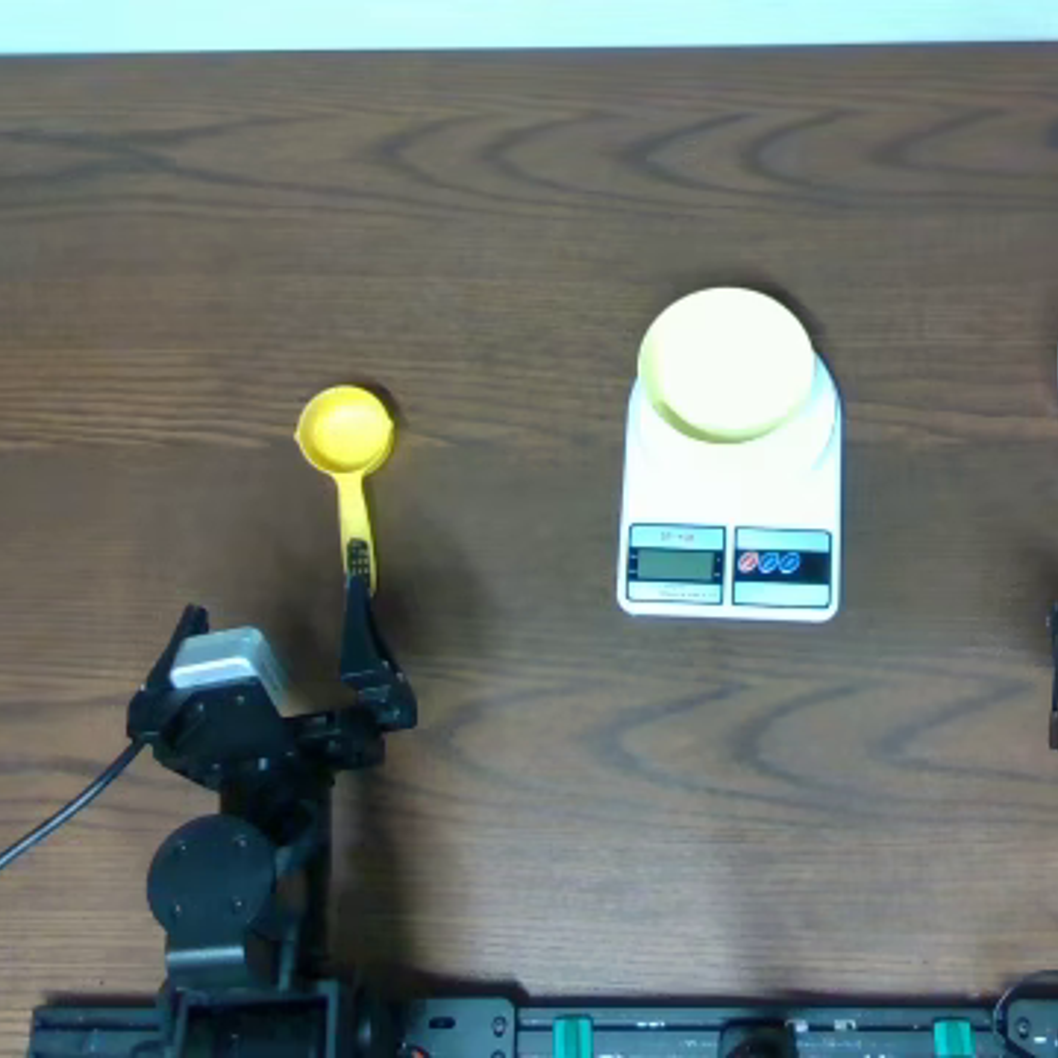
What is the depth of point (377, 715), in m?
0.732
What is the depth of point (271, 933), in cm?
62.0
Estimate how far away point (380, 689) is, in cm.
71.4
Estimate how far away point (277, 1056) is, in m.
0.628
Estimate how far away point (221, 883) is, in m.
0.592
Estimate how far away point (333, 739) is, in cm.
69.8
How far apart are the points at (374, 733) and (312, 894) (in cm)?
9.6
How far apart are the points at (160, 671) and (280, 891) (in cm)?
17.2
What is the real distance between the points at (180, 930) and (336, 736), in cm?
13.6
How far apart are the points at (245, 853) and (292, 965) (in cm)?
10.5
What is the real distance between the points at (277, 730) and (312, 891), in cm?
8.4
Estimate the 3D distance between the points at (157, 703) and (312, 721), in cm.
8.5
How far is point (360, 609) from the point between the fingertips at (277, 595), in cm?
6.2
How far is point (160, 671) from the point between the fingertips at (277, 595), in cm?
7.7
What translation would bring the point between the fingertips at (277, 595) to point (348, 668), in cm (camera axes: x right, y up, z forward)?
5.4, -3.5, -6.2
